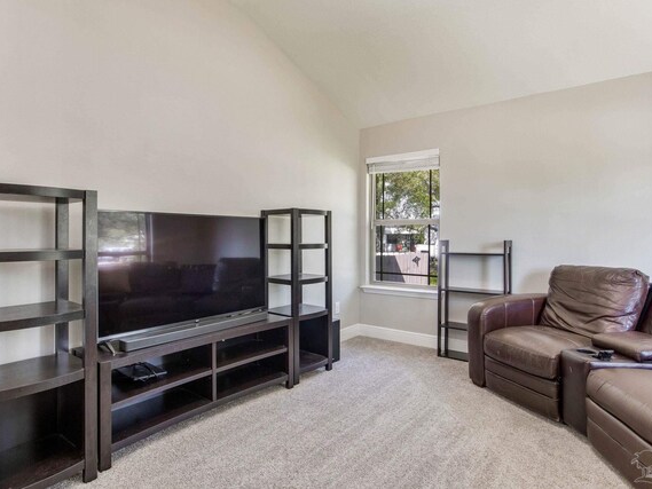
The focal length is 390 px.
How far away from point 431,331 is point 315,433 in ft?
6.80

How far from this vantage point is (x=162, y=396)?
8.35 ft

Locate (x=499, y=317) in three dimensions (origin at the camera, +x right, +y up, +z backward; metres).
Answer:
(1.32, -0.56, -2.97)

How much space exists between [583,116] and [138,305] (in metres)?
3.59

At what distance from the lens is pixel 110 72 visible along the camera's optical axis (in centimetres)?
238

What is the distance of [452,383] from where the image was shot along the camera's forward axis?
3026mm

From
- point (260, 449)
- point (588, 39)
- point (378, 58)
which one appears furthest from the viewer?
point (378, 58)

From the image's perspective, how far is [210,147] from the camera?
9.66 ft

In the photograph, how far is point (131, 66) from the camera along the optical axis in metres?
2.48

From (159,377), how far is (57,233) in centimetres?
99

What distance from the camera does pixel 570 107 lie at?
322 centimetres

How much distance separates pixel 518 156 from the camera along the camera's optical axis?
11.4 ft

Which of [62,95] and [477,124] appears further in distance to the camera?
[477,124]

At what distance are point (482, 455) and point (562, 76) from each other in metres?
2.87

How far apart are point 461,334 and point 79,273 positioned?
319cm

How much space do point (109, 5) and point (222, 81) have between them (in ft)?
2.80

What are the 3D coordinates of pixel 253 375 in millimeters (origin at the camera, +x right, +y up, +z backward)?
(-532, -963, -2891)

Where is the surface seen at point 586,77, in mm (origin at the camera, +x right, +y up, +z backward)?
(2050, 1318, -3071)

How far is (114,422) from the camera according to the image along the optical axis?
2.22 meters

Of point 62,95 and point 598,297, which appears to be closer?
point 62,95

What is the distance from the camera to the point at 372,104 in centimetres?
401

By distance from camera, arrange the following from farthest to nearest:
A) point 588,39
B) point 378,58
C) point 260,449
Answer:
point 378,58 > point 588,39 > point 260,449
